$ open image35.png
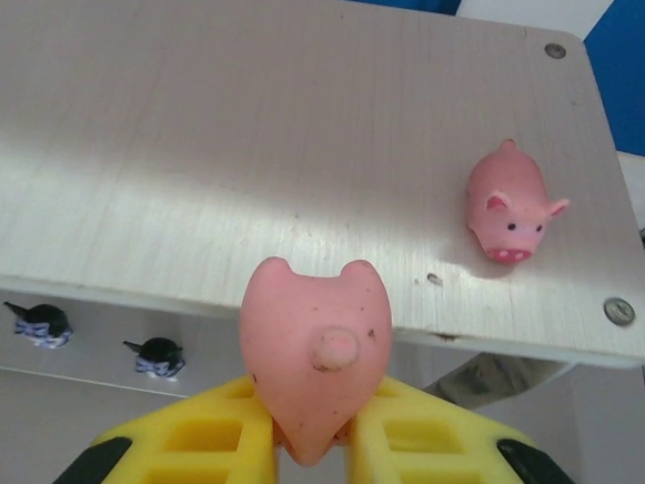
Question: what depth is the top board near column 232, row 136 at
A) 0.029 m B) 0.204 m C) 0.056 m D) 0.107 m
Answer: B

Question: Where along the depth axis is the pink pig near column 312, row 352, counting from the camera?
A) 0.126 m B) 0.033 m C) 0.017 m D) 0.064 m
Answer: D

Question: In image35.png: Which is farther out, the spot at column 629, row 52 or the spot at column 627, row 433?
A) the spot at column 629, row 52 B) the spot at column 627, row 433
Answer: B

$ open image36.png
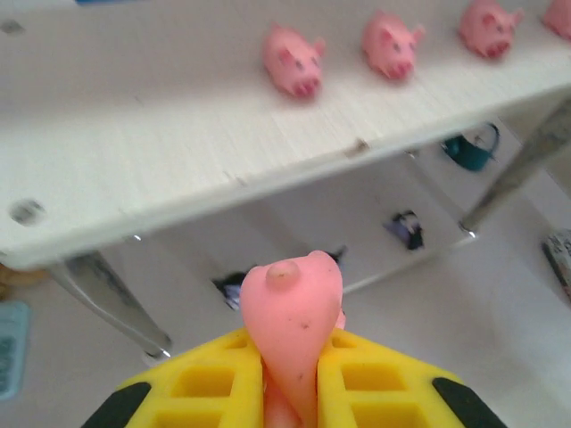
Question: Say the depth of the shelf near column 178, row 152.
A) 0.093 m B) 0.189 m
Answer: B

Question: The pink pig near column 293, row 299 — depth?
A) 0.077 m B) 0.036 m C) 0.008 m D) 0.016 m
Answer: A

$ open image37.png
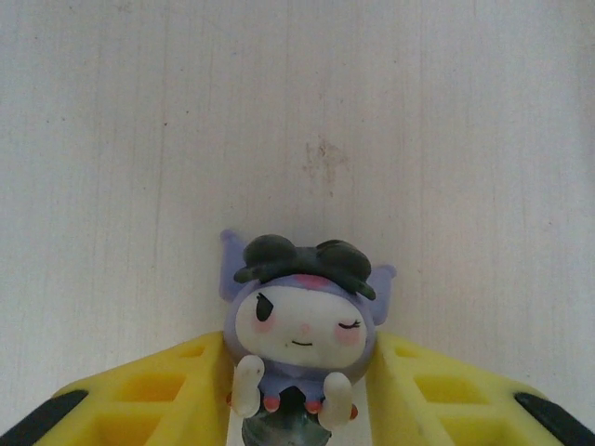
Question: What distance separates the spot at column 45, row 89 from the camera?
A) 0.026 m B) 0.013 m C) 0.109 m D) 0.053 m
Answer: C

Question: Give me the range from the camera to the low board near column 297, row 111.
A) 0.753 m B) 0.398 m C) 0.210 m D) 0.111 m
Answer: D

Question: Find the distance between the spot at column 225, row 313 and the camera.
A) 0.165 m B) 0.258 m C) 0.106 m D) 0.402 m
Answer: C

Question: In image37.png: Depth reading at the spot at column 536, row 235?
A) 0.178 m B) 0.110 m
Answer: B

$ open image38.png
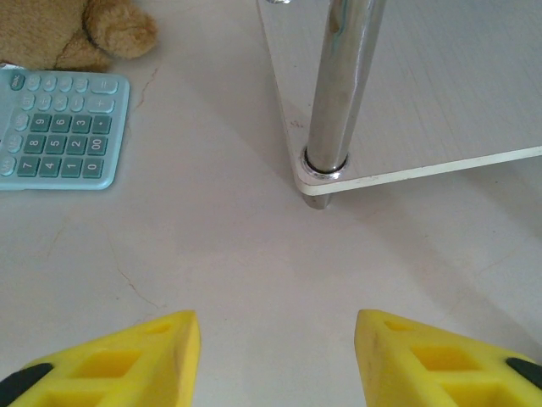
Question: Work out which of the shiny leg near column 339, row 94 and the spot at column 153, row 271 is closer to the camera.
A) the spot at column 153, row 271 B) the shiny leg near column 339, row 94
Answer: B

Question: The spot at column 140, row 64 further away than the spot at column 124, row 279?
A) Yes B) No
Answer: A

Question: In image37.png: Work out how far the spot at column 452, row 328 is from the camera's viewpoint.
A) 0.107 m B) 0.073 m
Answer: A

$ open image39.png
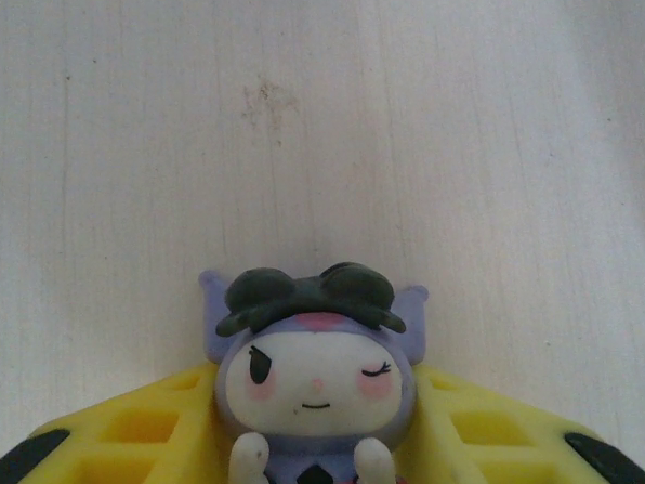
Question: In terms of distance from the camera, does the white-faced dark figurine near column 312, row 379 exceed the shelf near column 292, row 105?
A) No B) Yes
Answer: A

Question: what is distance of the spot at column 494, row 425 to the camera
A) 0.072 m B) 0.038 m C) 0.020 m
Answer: A

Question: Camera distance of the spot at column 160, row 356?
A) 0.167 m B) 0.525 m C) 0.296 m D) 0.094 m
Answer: D

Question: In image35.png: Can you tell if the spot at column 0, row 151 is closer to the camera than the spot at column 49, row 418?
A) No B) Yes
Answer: B

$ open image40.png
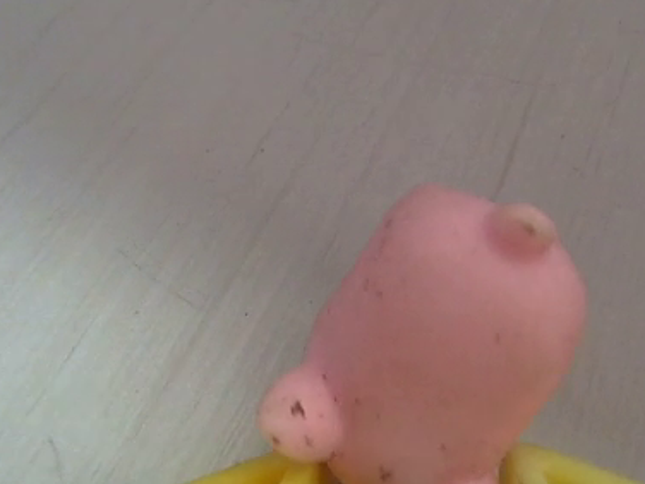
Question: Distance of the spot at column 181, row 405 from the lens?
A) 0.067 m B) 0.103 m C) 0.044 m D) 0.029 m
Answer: B

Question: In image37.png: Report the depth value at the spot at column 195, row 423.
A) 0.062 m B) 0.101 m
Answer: A

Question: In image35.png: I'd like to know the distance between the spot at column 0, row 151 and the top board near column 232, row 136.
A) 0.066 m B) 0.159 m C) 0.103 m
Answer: C

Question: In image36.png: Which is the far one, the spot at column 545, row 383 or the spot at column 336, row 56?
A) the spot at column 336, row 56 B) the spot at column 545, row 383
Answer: B

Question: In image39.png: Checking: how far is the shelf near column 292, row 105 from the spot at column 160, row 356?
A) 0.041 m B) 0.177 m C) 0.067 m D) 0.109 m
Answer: C

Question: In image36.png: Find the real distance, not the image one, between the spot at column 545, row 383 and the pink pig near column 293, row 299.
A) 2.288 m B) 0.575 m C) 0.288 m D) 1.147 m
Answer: B

